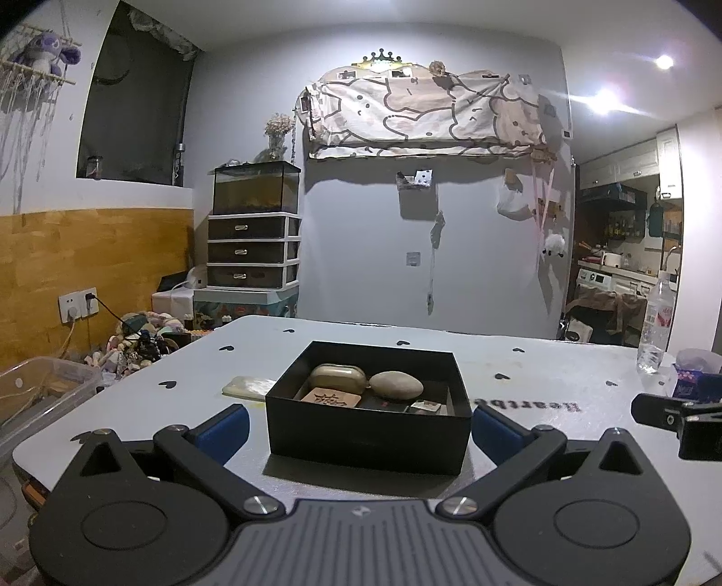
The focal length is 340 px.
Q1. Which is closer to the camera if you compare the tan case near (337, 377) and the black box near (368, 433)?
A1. Closer: the black box

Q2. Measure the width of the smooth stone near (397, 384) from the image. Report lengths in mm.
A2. That'd be about 37 mm.

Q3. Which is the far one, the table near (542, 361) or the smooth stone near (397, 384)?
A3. That would be the table.

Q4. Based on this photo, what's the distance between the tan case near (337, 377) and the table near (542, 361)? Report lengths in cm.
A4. Just about 43.8 cm.

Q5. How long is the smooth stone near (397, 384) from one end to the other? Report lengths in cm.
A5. About 6.9 cm.

